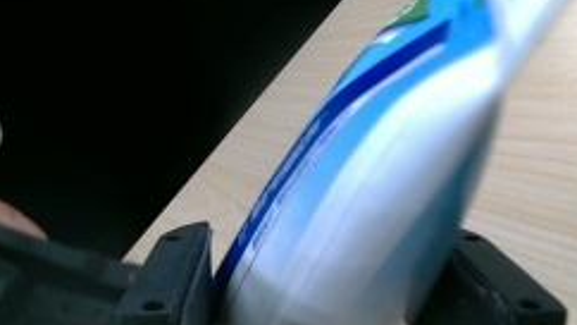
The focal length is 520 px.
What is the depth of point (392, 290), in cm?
8.1
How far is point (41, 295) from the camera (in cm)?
16.1
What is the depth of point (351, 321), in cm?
8.4
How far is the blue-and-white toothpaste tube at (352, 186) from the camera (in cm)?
8.1
